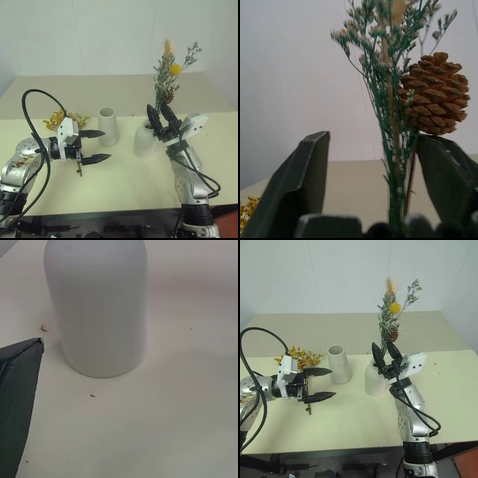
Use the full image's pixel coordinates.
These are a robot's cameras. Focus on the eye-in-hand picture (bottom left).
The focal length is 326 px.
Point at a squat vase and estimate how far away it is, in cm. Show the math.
Position in the image: (96, 298)
Endpoints: (46, 280), (146, 280)
Span in the image = 146 − 46 = 100 px
Actual span ≈ 7.3 cm
Distance = focal length × actual span / span in the image = 326 × 7.3 / 100 = 23.8 cm
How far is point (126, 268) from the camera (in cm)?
22.2
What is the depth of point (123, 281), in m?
0.23
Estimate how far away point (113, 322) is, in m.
0.24
